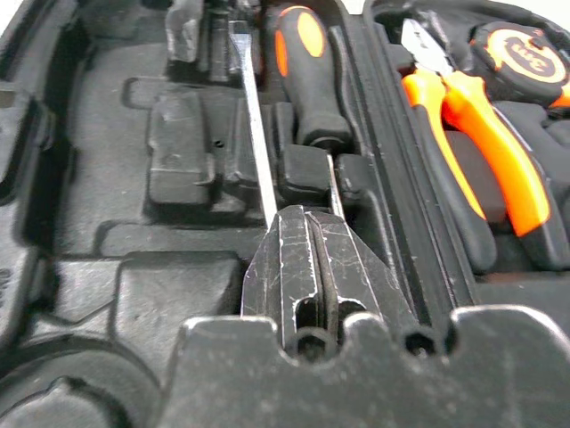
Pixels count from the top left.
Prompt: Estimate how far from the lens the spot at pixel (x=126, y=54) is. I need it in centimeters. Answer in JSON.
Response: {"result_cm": 16.6}

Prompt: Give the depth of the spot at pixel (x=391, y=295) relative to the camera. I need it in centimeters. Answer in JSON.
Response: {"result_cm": 6.6}

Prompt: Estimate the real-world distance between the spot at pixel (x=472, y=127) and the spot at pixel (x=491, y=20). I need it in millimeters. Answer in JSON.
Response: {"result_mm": 95}

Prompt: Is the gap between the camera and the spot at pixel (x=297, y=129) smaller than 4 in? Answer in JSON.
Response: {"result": false}

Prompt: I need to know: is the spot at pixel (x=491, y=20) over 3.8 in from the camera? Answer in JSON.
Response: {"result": true}

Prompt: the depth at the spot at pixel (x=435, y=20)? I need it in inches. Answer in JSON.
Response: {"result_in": 7.9}

